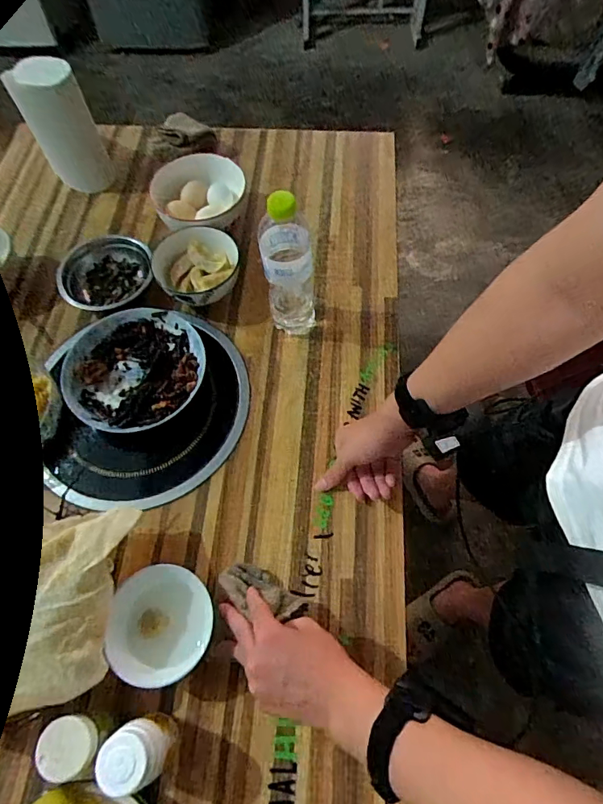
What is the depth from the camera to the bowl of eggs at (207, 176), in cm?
77.3
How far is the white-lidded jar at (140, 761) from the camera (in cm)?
44.6
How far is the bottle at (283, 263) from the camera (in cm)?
62.1
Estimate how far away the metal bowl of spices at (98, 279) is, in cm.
73.9
